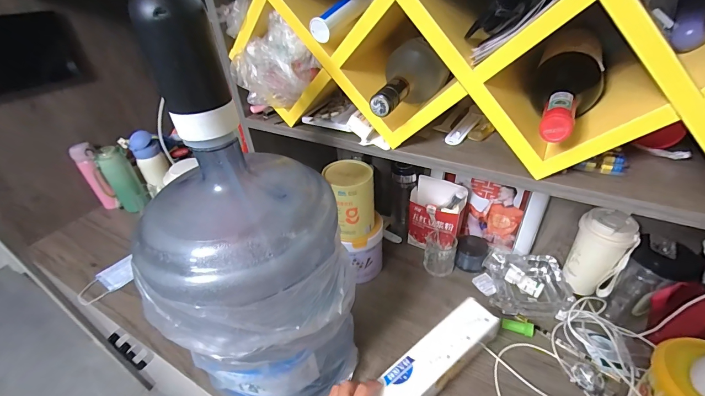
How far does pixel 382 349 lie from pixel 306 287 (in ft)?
1.021

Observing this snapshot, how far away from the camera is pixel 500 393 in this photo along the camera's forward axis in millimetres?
544

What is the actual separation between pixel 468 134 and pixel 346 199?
0.246 m

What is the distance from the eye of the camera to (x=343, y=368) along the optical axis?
1.802ft

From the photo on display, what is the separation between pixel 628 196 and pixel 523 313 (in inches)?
15.34

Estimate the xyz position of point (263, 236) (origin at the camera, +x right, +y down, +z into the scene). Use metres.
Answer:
(-0.092, 0.041, 0.337)

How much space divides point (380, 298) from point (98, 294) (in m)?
0.678

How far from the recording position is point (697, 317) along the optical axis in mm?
498

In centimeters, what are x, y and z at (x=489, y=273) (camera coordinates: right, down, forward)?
(31.7, 17.4, 74.7)

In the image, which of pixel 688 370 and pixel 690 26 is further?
pixel 688 370

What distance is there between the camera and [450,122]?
50.7 cm

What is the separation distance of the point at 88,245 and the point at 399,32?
3.660 feet

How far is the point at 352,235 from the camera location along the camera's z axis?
66.3 cm

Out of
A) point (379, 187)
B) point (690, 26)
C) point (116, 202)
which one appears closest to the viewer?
point (690, 26)

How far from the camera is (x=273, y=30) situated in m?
0.455

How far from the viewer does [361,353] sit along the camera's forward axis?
1.984ft

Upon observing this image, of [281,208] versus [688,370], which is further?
[688,370]

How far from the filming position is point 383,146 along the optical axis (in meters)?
0.462

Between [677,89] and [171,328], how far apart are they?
531 millimetres

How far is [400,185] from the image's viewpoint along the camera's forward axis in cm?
79.2

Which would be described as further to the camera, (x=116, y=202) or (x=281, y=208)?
(x=116, y=202)

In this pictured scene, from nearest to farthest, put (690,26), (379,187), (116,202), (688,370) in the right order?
(690,26)
(688,370)
(379,187)
(116,202)

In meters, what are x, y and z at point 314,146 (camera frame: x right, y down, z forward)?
(-0.096, -0.127, 0.804)
